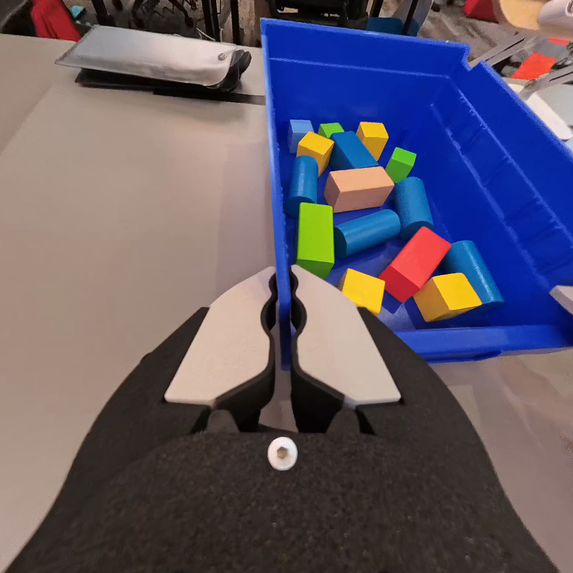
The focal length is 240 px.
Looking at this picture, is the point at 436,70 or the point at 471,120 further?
the point at 436,70

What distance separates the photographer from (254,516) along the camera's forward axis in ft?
0.135

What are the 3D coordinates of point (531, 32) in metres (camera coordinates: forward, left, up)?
(0.262, -0.266, 0.277)

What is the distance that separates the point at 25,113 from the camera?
0.904 ft

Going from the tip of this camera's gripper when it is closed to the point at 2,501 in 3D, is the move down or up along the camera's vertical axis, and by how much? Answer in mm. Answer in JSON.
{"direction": "down", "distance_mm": 127}

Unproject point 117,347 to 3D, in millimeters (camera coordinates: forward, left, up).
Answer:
(173, 122, -44)

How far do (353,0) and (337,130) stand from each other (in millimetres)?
1549

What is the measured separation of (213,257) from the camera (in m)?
0.216

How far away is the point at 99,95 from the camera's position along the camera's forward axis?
1.008ft

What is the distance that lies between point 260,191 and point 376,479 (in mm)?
259

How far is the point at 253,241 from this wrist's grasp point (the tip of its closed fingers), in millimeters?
96

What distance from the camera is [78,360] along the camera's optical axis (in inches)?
6.54

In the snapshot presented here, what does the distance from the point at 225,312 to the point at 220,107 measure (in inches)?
13.61

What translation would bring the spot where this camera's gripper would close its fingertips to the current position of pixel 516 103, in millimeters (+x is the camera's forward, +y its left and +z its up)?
(55, -190, 141)

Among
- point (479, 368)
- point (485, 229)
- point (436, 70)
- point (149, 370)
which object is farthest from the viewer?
point (436, 70)

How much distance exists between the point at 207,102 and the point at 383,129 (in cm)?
23.4

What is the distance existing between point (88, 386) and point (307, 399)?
0.167m

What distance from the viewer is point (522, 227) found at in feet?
0.628

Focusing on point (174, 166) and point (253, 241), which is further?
point (174, 166)

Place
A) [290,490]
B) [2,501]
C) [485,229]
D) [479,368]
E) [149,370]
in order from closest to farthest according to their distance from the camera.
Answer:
[290,490], [149,370], [2,501], [479,368], [485,229]

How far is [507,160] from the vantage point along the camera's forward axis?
0.202m

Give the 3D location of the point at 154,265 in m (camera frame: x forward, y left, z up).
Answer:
(0.206, 0.113, 0.018)

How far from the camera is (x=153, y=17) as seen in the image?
1919mm

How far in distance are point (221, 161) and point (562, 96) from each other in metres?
0.674

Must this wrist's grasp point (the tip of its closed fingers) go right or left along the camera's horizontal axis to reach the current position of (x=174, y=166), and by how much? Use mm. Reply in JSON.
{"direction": "left", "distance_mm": 121}

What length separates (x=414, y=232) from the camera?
23.5 centimetres
